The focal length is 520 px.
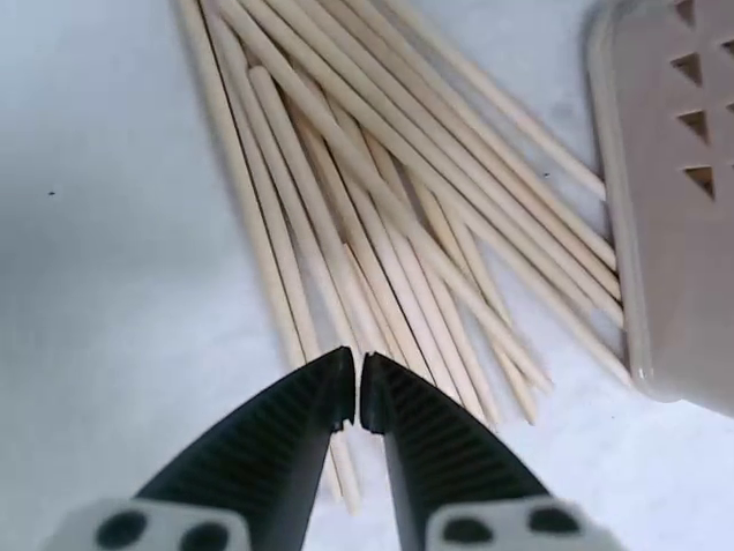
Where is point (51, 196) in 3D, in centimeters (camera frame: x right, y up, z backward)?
(-8.7, 2.2, -14.6)

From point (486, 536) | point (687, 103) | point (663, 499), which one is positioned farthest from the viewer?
point (663, 499)

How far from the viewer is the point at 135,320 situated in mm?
155

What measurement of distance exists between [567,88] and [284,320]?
0.124m

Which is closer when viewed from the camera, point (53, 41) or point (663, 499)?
point (53, 41)

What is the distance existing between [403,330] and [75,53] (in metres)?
0.124

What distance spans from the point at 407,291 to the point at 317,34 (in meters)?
0.084

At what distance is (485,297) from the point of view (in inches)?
7.06

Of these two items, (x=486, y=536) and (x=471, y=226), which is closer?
(x=486, y=536)

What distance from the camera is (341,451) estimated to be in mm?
176

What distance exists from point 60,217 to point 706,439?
0.811 feet

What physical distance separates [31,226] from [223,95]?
0.211ft

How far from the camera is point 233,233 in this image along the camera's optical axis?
0.158 metres

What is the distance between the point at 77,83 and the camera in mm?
145

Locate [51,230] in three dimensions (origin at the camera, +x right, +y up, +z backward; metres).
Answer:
(-0.088, 0.013, -0.147)

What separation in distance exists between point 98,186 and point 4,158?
2.4 cm

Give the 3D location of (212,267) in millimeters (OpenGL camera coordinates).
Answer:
(-46, 2, -158)

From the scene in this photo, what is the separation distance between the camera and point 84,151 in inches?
5.79

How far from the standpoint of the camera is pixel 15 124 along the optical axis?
142 millimetres

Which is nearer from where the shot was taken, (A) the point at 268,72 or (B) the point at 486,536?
(B) the point at 486,536

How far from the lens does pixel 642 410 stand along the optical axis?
20.1 centimetres

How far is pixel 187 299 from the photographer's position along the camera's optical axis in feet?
0.518

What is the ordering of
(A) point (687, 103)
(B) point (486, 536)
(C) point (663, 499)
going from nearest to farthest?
(B) point (486, 536) → (A) point (687, 103) → (C) point (663, 499)
